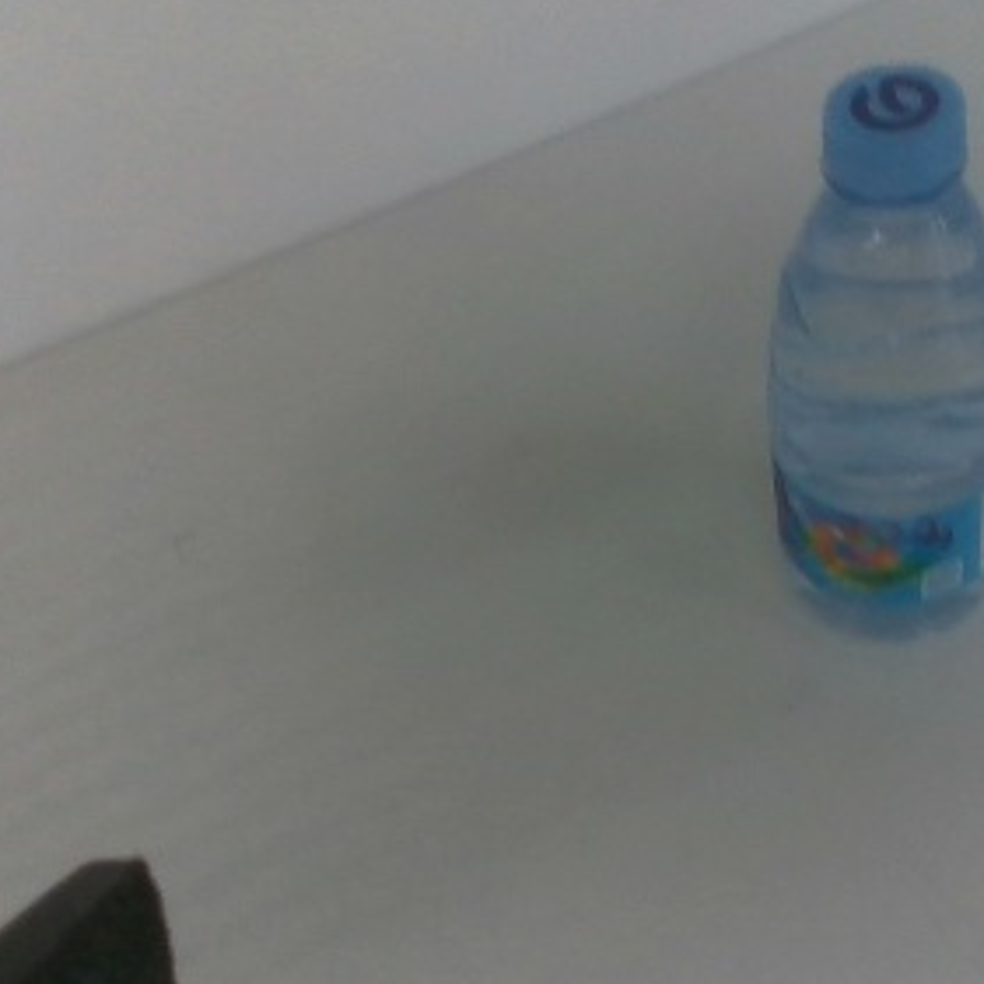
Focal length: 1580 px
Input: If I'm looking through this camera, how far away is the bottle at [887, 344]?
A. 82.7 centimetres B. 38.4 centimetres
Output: B. 38.4 centimetres
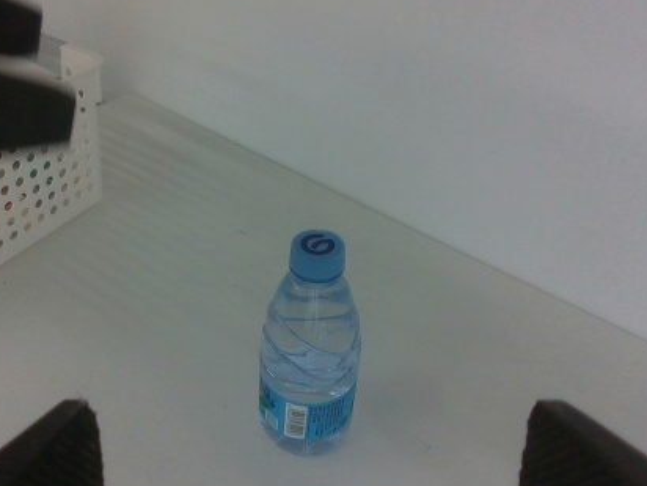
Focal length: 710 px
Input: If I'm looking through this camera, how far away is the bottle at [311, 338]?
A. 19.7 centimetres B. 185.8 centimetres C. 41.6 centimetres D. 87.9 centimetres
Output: C. 41.6 centimetres
